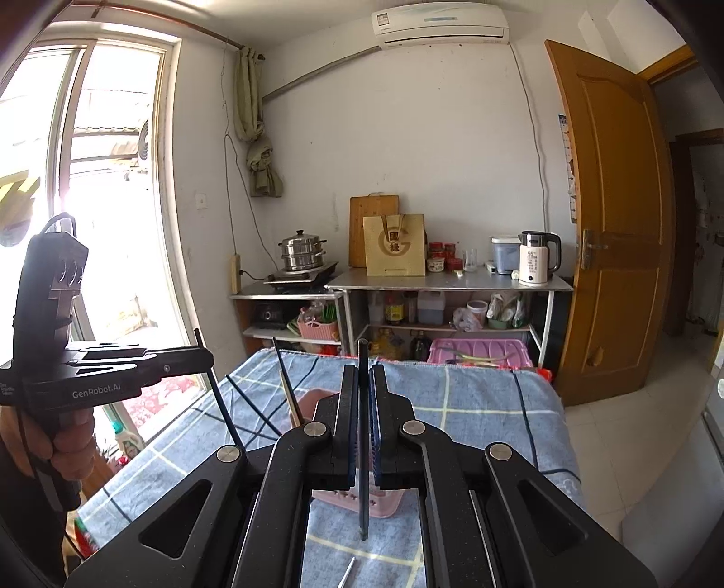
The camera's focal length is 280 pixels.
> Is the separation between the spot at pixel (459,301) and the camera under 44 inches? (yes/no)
No
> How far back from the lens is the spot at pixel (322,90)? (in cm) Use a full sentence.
The spot at pixel (322,90) appears at a camera distance of 145.4 centimeters.
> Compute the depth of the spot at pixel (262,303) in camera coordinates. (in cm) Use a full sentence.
In camera coordinates, the spot at pixel (262,303) has a depth of 169.2 centimeters.
